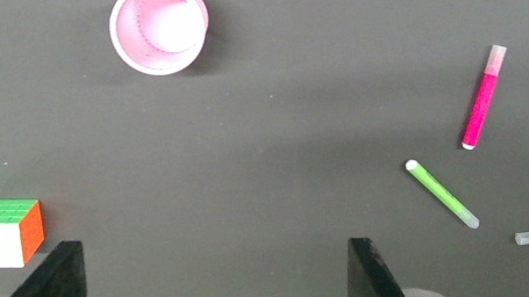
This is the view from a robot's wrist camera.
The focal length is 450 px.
Please give the horizontal and the vertical move that line up the jaws with the pink cup at <158, 28>. Report lengths in inches. Answer: left: 3.6 inches, then up: 4.4 inches
How far into the scene is the pink cup at <158, 28>, counting from the camera in inches? Answer: approximately 20.6 inches
